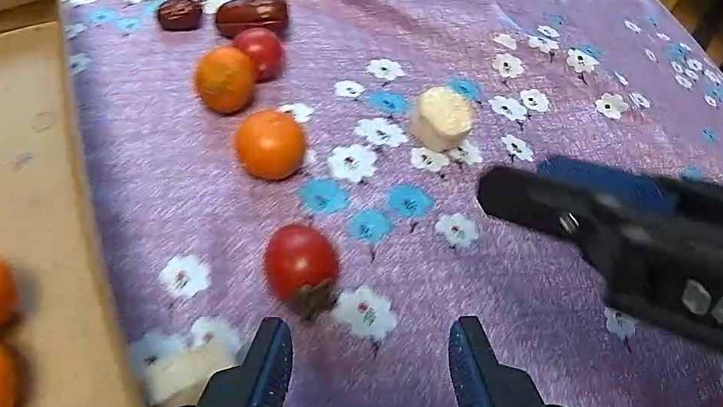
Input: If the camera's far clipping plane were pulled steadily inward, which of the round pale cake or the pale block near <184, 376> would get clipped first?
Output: The round pale cake.
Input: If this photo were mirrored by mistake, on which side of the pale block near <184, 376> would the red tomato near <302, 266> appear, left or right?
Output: Left.
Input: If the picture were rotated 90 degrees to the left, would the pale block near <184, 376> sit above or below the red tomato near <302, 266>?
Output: Below.
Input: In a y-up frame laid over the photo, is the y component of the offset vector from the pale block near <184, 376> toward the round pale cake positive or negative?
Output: Positive.
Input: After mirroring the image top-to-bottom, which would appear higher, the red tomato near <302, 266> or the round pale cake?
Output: The red tomato.
